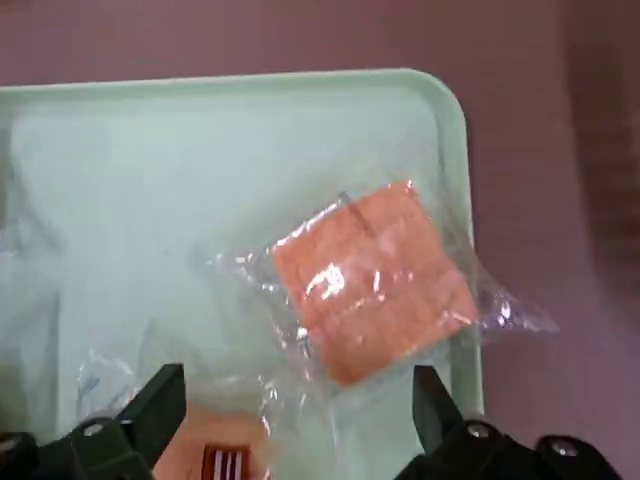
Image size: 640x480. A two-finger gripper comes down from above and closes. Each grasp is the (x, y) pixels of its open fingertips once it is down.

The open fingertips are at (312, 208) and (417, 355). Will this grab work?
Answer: Yes

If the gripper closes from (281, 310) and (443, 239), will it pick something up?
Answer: Yes

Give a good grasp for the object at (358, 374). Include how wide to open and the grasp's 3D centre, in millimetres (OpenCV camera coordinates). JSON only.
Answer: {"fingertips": [[285, 321], [445, 239]], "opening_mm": 90, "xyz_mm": [22, 17, 195]}

